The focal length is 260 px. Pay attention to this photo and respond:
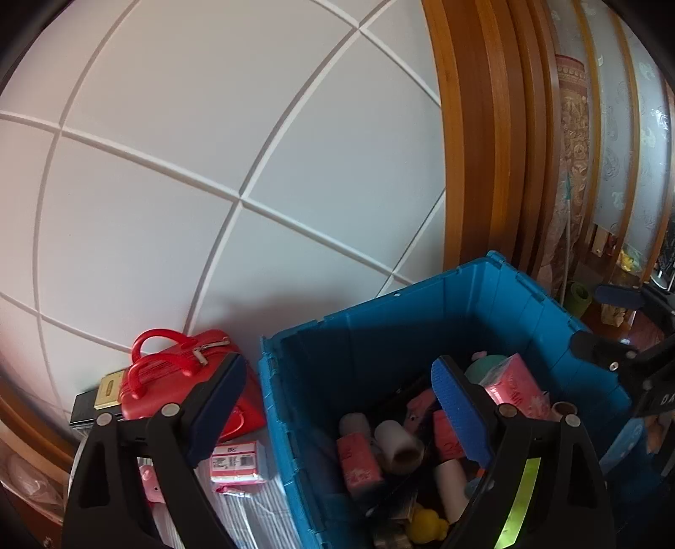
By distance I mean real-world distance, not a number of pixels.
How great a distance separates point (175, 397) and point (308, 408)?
25.2 cm

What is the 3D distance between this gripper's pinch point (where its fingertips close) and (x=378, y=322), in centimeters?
25.5

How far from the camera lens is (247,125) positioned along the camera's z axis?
1.176 feet

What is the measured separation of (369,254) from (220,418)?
1.809ft

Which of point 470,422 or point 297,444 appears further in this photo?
point 297,444

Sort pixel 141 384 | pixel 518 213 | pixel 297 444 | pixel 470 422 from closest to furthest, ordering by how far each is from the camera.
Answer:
1. pixel 470 422
2. pixel 297 444
3. pixel 141 384
4. pixel 518 213

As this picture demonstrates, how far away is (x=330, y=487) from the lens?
21.6 cm

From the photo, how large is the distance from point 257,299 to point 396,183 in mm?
396

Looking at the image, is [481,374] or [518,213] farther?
[518,213]

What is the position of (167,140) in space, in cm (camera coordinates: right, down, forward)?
(-27.9, -23.8, 31.1)

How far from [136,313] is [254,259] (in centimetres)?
29.2

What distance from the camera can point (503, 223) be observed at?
532mm

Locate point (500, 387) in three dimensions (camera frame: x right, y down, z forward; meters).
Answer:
(0.196, 0.121, 0.248)

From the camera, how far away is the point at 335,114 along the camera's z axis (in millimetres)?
405

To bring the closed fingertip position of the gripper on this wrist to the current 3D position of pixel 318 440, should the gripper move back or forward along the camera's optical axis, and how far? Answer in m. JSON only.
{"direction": "forward", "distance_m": 0.150}

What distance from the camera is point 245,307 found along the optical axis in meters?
0.538

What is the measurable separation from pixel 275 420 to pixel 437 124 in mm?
646

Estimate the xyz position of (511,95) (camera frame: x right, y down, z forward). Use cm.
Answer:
(36.9, -40.0, 33.9)

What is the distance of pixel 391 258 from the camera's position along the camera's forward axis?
63.8cm

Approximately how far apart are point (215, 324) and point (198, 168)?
0.331m

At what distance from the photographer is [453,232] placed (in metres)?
0.561

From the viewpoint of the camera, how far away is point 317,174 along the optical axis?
0.457 m

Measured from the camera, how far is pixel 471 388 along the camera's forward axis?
8.2 centimetres

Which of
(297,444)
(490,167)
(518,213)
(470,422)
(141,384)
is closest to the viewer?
(470,422)

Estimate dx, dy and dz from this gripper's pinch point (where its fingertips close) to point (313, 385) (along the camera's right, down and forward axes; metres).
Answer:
(-0.037, 0.126, 0.265)

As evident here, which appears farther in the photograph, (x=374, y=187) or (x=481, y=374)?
(x=374, y=187)

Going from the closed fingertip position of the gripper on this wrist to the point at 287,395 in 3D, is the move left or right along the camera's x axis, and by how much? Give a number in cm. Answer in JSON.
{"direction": "left", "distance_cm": 5.5}
